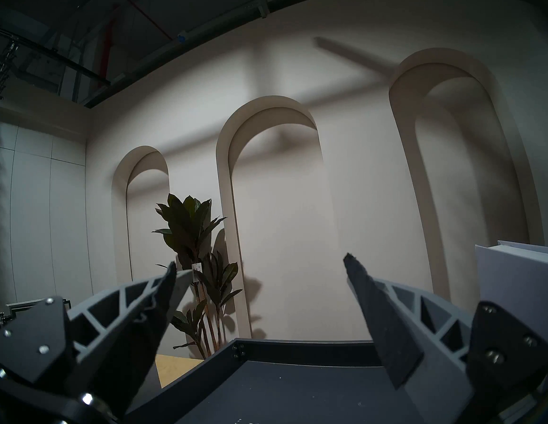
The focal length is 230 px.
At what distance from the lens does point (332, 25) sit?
1.559m

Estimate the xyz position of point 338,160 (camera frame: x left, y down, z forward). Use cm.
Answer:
(-41.7, -33.4, 147.8)

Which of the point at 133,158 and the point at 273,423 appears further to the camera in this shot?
the point at 133,158

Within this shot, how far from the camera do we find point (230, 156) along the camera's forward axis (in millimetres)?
1970

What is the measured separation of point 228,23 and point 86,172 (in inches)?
85.47

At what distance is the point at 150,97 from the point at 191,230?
1526 mm

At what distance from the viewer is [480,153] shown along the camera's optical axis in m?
1.348

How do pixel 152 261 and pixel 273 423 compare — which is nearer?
pixel 273 423

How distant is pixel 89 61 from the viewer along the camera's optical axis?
3007mm

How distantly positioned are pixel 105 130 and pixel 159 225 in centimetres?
129.3

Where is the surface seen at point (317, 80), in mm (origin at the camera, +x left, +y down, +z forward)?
(-309, -932, 1565)

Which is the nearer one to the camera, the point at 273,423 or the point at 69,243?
the point at 273,423

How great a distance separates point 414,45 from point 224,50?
1504mm

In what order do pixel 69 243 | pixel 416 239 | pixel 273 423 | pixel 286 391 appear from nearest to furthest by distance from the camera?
1. pixel 273 423
2. pixel 286 391
3. pixel 416 239
4. pixel 69 243

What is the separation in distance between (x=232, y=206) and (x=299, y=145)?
734mm

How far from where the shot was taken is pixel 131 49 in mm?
3480

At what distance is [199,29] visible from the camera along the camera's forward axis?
192.4cm

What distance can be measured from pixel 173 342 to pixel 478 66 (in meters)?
3.308

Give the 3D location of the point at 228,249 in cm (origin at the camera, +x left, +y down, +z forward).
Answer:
(34.0, 28.2, 170.4)

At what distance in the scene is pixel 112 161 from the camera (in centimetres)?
218.8

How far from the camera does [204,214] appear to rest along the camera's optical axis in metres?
1.580

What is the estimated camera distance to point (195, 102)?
190.0 cm

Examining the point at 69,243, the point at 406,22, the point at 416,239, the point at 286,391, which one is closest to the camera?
the point at 286,391
